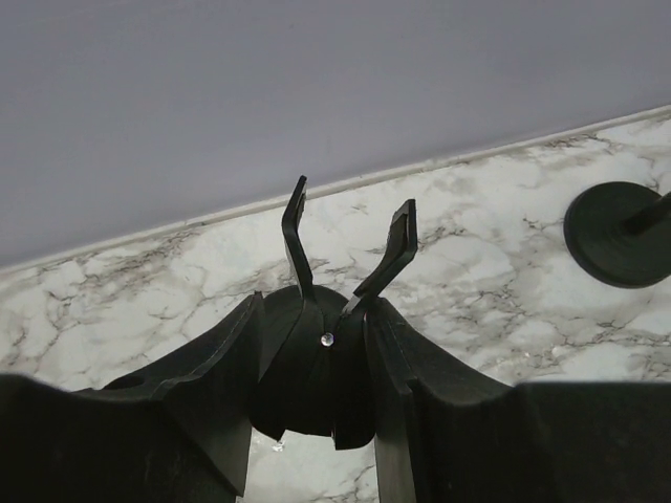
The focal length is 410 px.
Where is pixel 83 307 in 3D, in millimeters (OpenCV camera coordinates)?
(-258, 52, 412)

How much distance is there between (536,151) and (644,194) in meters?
0.110

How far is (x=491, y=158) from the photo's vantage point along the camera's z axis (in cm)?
44.2

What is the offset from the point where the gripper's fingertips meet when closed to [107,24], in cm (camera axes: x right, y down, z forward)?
(-12.2, -14.8, 7.7)

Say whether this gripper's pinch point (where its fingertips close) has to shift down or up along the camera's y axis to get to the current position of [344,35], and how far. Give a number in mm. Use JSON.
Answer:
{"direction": "up", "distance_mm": 168}

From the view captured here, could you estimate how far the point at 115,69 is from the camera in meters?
0.255

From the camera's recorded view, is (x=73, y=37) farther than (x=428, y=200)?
No

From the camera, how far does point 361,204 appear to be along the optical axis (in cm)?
43.2

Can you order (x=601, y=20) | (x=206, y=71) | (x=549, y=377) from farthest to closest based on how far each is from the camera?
(x=549, y=377) > (x=601, y=20) > (x=206, y=71)

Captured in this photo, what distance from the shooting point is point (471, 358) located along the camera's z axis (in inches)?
14.84

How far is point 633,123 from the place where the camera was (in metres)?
0.450

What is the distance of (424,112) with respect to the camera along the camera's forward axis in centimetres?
37.4

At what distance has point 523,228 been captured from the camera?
414 mm

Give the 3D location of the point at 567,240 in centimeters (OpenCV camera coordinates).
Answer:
(22.7, -1.6, 40.4)

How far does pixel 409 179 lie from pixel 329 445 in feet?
0.898

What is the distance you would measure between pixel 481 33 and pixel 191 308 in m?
0.349

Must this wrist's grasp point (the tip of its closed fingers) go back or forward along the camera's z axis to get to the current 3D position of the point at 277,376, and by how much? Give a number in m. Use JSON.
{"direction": "back", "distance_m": 0.027}

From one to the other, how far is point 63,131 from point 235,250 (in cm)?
18.1

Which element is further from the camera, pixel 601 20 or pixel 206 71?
pixel 601 20

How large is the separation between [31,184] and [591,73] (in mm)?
501

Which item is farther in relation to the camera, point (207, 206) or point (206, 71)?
point (207, 206)

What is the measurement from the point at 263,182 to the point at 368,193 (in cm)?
11.0

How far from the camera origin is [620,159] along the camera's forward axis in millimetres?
433

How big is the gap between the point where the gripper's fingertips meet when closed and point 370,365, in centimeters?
6.5

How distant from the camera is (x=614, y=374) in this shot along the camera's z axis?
0.366 m

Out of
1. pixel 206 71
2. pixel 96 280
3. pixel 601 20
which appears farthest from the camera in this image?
pixel 96 280

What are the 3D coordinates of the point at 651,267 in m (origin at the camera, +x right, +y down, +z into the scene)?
(0.294, 0.011, 0.381)
